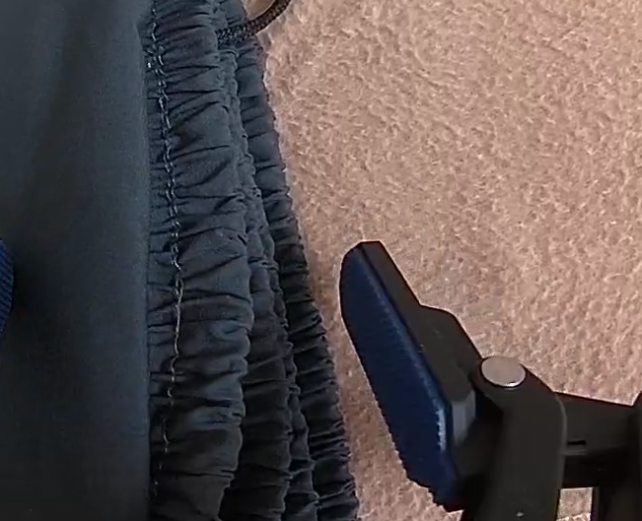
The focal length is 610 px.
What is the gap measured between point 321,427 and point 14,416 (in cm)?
6.3

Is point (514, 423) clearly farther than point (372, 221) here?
No

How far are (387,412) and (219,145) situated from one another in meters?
0.065

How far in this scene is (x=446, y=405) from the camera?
0.264ft

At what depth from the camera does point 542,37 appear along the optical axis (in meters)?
0.134

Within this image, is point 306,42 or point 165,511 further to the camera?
point 306,42

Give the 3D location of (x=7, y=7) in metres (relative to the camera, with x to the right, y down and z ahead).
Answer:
(-0.088, -0.070, 0.144)

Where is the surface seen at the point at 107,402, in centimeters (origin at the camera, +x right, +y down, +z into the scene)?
(-3.7, 2.8, 10.6)

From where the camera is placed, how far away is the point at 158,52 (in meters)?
0.129

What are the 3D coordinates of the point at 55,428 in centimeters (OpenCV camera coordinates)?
(-4.8, 3.5, 10.8)

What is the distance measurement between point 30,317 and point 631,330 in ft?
0.410

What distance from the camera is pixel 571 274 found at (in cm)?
12.5

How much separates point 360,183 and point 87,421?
81 mm

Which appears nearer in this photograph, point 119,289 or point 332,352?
point 119,289

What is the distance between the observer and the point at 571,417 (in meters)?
0.084

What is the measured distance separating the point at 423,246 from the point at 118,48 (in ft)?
0.269

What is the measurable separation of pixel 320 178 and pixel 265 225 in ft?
0.066

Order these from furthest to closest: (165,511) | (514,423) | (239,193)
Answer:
(239,193) > (165,511) > (514,423)

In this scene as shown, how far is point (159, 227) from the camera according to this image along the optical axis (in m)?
0.120

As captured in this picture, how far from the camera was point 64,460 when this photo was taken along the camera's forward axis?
106 mm

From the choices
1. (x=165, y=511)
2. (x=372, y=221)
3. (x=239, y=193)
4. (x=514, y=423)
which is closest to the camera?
(x=514, y=423)

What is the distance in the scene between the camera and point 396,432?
9.4 cm

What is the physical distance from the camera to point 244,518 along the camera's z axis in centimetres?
10.6
